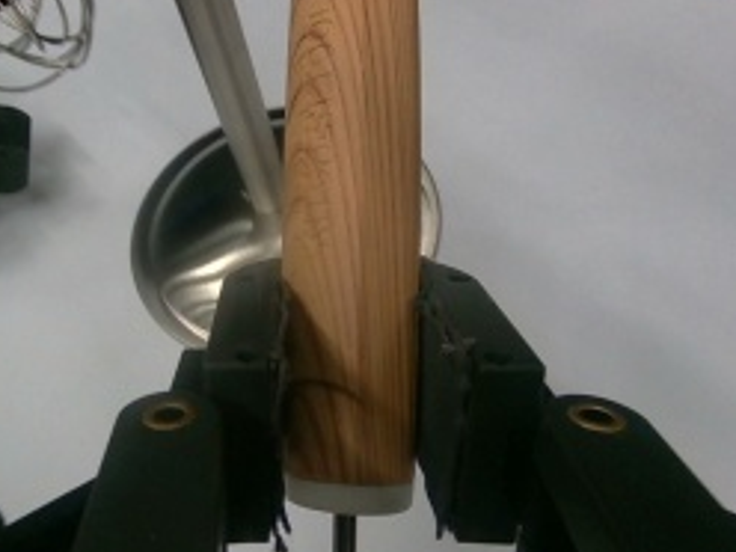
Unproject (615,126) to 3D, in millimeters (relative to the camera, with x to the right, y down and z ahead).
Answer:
(115, -70, 322)

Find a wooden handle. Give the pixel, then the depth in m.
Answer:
[357,182], 0.096 m

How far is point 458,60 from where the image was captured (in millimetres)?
354

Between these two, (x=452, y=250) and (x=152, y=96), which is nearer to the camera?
(x=452, y=250)

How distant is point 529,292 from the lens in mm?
280

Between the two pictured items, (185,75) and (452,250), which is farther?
(185,75)

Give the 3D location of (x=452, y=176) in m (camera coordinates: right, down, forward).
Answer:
(0.039, -0.047, 0.314)

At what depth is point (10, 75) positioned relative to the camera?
0.385m

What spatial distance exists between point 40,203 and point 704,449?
323mm

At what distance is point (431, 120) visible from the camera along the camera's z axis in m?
0.334

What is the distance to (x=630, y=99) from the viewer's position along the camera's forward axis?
33.0 centimetres

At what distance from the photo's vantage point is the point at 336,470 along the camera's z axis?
9.1 centimetres

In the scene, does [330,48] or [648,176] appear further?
[648,176]

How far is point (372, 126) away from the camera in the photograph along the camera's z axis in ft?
0.319

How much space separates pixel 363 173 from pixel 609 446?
0.049 meters

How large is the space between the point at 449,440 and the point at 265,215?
8.91 inches

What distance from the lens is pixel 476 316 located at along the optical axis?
0.089m

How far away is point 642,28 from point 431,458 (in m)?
0.331
